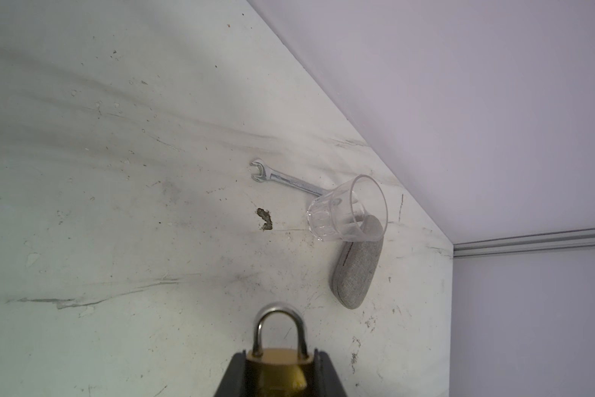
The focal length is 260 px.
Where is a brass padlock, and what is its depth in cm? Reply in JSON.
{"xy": [278, 368], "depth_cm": 8.1}
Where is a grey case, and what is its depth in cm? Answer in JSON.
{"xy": [357, 264], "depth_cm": 39.0}
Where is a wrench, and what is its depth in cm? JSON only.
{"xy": [269, 174], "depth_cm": 35.3}
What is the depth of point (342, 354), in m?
0.389
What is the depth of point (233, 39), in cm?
36.0
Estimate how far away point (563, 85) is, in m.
0.368
